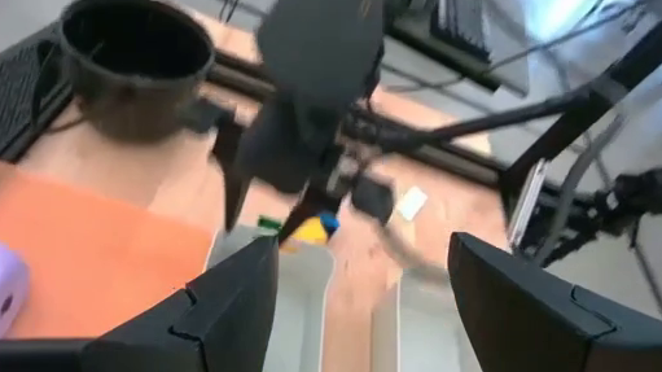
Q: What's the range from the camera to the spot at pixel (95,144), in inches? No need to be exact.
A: Approximately 21 in
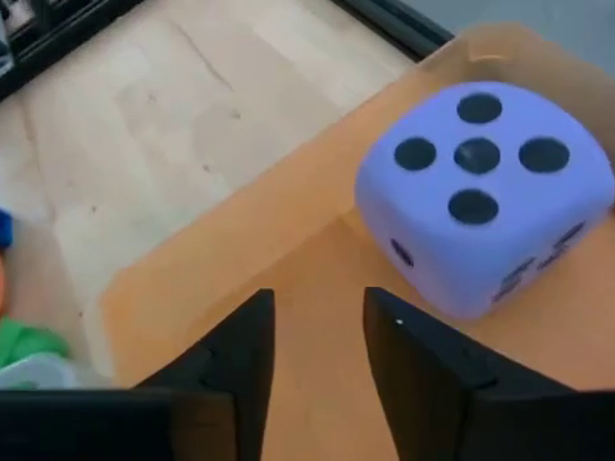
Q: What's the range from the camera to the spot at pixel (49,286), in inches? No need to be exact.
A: Approximately 12 in
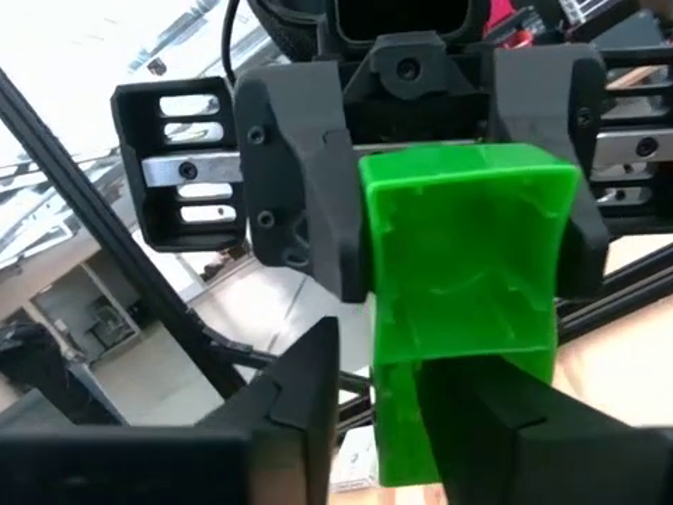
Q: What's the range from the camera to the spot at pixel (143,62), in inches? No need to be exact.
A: Approximately 156 in
